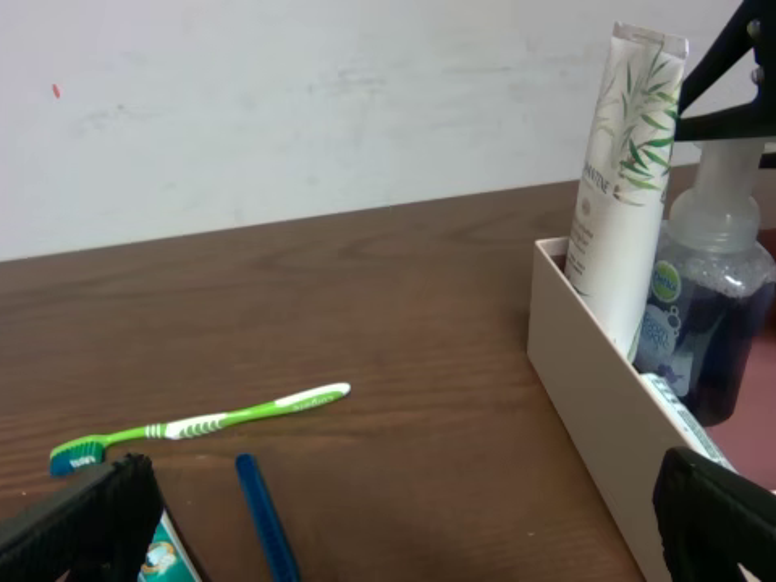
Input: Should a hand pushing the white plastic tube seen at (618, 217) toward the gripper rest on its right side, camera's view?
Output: yes
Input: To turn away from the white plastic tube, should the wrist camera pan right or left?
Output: left
